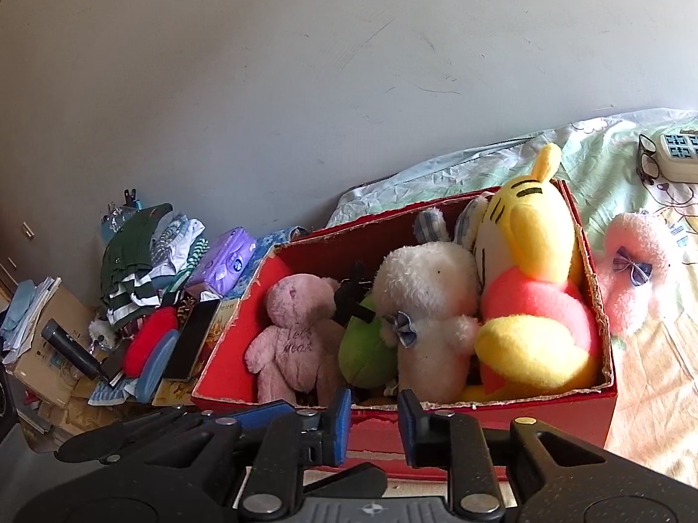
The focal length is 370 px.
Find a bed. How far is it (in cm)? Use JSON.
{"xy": [682, 340], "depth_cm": 24.7}
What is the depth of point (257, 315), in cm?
35.7
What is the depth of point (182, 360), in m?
0.58
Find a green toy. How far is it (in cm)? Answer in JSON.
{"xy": [363, 349], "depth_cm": 29.1}
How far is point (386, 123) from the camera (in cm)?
64.9
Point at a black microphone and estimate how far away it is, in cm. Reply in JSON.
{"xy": [70, 349], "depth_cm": 74.9}
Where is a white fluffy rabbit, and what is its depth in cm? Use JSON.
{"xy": [428, 310], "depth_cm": 24.0}
